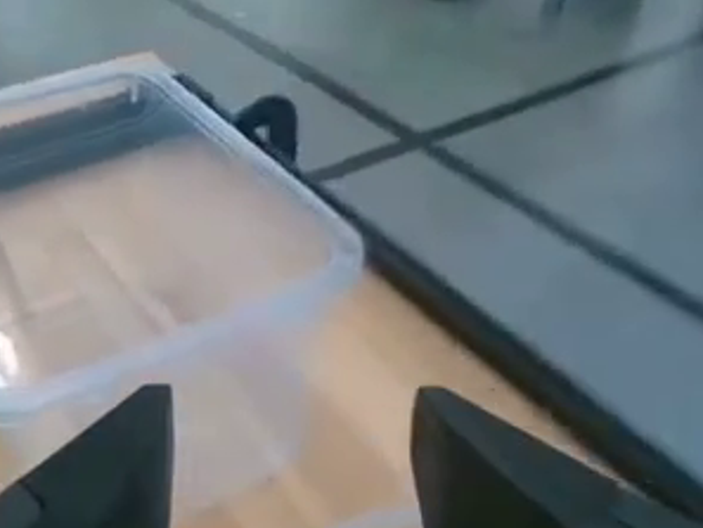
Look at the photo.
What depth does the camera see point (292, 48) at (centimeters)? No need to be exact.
Maybe 295 cm.
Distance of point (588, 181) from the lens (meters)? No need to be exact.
2.32 m or so.
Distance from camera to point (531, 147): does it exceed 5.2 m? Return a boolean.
False
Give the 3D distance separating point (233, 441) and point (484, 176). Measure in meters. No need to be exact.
I get 1.98 m.
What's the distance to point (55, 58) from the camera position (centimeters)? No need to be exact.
The camera is 277 cm from point (55, 58).
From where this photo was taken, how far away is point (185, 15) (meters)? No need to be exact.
Approximately 3.14 m.
